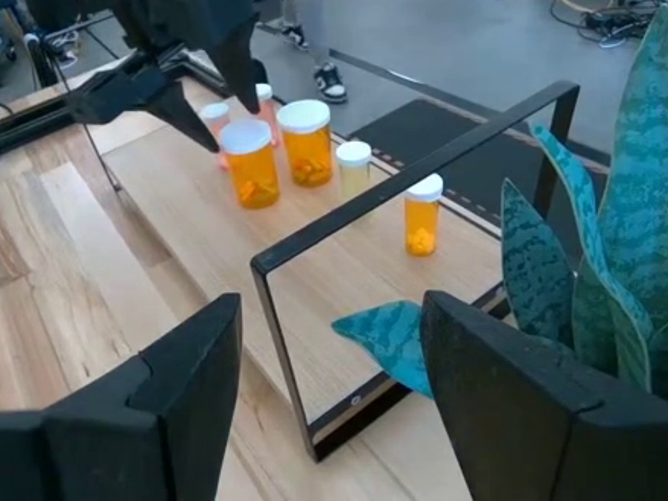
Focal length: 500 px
Operator: How wide does the orange medicine bottle at (245, 134) measure?
A. 8 cm
B. 4 cm
C. 38 cm
D. 17 cm
Robot: B
Operator: depth from camera for the pink bottle at (218, 113)
A. 213 cm
B. 45 cm
C. 76 cm
D. 127 cm
Robot: B
Operator: Quick one: depth of the small orange bottle at (419, 218)?
A. 35 cm
B. 70 cm
Robot: A
Operator: From the camera, how far is the orange medicine bottle at (245, 134)?
A. 81 cm
B. 163 cm
C. 329 cm
D. 40 cm
Robot: D
Operator: What distance separates the orange medicine bottle at (245, 134) from the pink bottle at (218, 113)?
A. 6 cm
B. 13 cm
Robot: A
Operator: Okay, and how long is the orange medicine bottle at (245, 134)?
A. 8 cm
B. 27 cm
C. 14 cm
Robot: A
